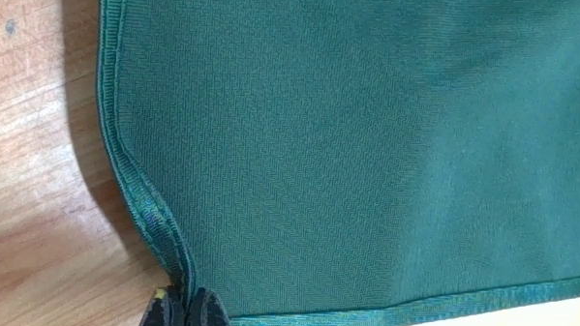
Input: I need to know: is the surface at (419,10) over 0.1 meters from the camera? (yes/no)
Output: yes
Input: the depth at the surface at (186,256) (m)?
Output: About 0.15 meters from the camera.
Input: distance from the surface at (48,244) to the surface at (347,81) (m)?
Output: About 0.09 meters, straight-line.
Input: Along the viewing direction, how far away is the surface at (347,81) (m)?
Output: Its depth is about 0.17 meters.
